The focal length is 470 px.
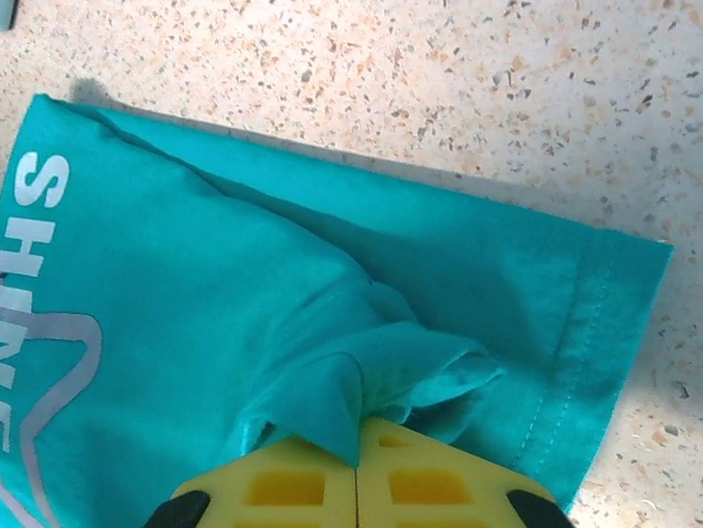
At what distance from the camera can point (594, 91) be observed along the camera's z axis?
0.13 meters

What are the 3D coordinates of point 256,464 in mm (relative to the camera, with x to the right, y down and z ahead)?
(-15, 31, 72)

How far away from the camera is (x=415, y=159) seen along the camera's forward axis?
15.3cm

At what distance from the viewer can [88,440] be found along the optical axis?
0.18 meters

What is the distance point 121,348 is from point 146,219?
53 millimetres

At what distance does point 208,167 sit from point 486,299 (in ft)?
0.40

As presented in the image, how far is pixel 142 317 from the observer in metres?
0.18

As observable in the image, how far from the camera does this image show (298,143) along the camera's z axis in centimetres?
17.7

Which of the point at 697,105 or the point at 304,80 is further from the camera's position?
the point at 304,80

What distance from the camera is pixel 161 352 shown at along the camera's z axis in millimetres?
175

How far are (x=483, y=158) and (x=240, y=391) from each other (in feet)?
0.36

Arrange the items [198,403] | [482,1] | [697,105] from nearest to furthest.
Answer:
[697,105] → [482,1] → [198,403]

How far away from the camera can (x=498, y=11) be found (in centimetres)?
14.1

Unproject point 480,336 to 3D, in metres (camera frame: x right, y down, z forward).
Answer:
(0.036, 0.020, 0.132)

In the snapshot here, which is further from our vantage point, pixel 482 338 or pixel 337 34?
pixel 337 34

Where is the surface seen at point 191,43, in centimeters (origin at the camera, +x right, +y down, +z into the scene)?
(-7.2, -9.9, 20.9)

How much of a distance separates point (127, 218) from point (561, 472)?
0.18 meters

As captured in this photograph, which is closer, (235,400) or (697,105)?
(697,105)

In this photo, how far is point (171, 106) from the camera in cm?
21.4

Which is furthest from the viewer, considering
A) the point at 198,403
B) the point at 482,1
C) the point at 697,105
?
the point at 198,403

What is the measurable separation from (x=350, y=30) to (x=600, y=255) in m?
0.12

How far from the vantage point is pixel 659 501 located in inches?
4.56

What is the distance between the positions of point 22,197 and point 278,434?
0.22 m
